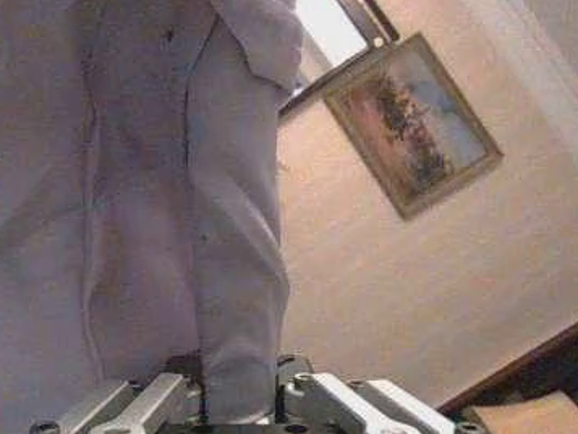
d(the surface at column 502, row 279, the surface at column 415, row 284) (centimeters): 47
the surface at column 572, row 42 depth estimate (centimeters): 339
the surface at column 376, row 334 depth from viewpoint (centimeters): 365
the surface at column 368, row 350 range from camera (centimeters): 366
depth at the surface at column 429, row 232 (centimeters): 363
